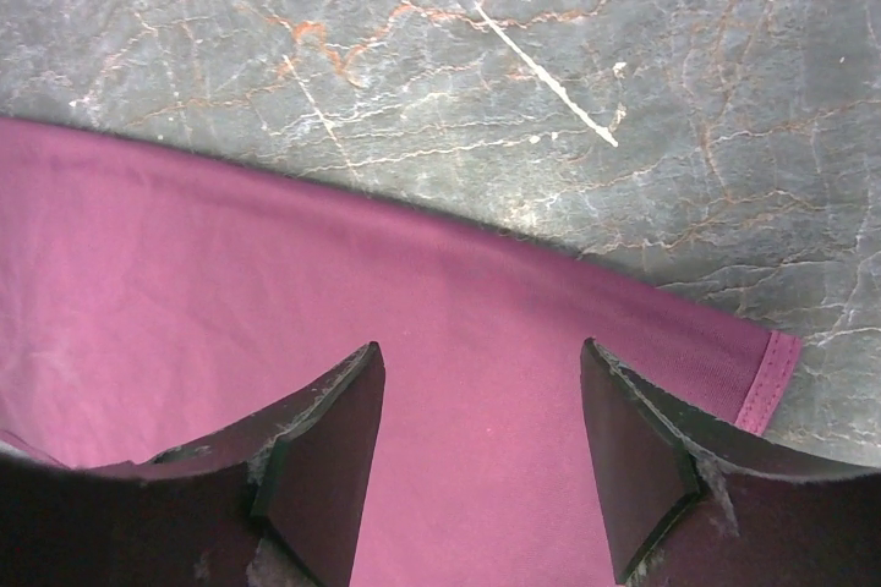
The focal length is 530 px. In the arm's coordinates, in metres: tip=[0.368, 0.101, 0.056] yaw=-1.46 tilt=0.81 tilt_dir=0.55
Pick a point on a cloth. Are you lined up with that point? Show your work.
Cloth: at (185, 278)
Where the gripper would land if it went straight down: (536, 321)
Gap right in the picture ≈ -0.192 m
Gap up in the picture ≈ 0.005 m
Picture right, in the arm's axes = (cos(yaw), sin(yaw)) = (cos(-1.46), sin(-1.46)) = (0.111, -0.994)
Picture up, in the arm's axes = (-sin(yaw), cos(yaw)) = (0.994, 0.111)
Move = gap right · picture right + gap up · picture up = -0.192 · (0.111, -0.994) + 0.005 · (0.994, 0.111) = (-0.016, 0.191) m
New position = tip + move = (0.368, 0.101) + (-0.016, 0.191) = (0.352, 0.292) m
Length of the move = √((-0.016)² + 0.191²) = 0.192 m
Lined up (within 0.02 m)? 0.192 ≥ 0.02, so no
